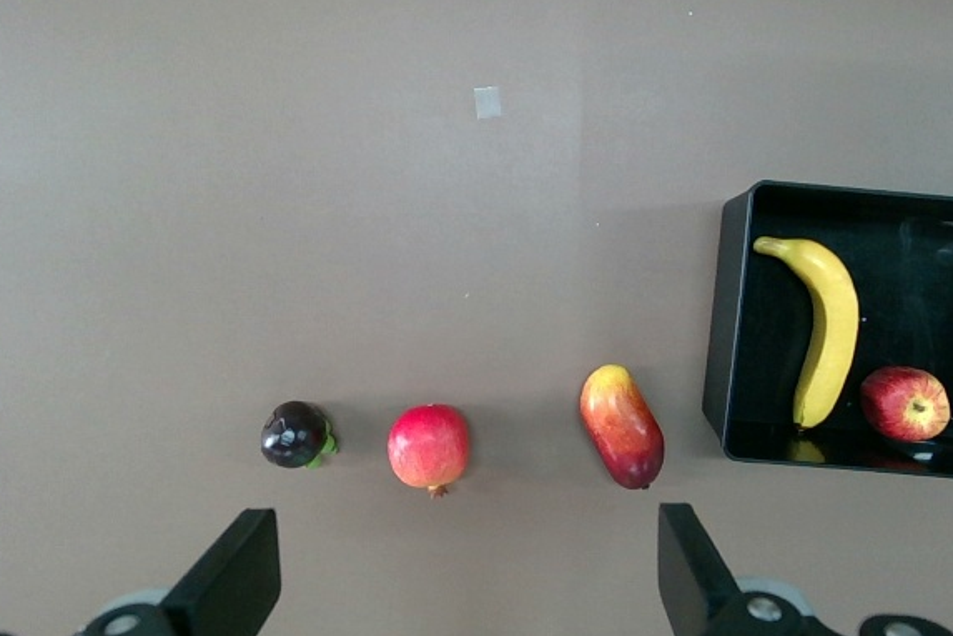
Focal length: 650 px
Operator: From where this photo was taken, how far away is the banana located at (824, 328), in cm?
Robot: 61.0cm
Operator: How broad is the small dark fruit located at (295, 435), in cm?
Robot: 6.3cm
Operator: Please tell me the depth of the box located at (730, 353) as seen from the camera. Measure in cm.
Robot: 54.9cm
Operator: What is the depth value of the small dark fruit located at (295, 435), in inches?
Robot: 23.3in
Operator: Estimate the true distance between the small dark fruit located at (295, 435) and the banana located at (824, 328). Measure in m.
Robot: 0.506m
